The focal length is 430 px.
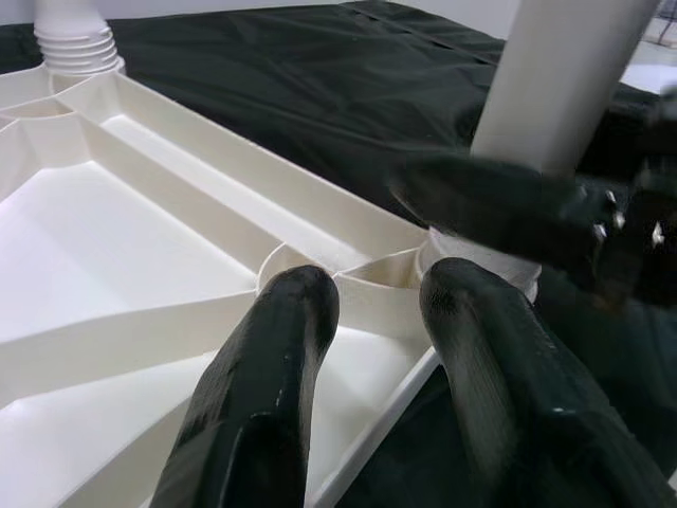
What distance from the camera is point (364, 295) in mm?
180

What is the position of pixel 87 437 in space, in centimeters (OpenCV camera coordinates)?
(-8.8, 6.4, 14.9)

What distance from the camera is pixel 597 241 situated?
3.92 inches

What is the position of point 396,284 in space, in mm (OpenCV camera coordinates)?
(25, 14, 196)

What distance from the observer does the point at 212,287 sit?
0.205m

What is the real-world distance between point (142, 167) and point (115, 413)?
0.481 feet

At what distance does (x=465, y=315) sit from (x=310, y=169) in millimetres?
243

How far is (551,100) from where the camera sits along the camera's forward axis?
0.386 ft

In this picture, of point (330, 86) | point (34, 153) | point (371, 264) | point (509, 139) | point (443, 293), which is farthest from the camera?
point (330, 86)

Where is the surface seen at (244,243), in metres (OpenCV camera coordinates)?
(-0.048, -0.004, 0.216)

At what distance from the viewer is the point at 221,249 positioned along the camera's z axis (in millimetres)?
226

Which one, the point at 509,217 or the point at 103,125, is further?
the point at 103,125

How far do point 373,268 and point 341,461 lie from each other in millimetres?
85

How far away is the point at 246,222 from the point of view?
0.690ft

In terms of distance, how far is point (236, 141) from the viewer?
268 mm

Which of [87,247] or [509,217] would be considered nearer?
[509,217]

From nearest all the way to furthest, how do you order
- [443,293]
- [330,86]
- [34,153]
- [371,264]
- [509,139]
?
[443,293]
[509,139]
[371,264]
[34,153]
[330,86]

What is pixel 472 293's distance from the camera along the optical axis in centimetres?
7.7

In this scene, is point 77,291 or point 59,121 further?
point 59,121

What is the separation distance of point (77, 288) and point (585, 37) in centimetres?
21.5

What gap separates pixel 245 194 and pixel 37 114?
5.64 inches

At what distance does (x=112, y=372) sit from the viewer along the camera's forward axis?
166 mm

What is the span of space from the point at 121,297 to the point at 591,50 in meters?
0.197
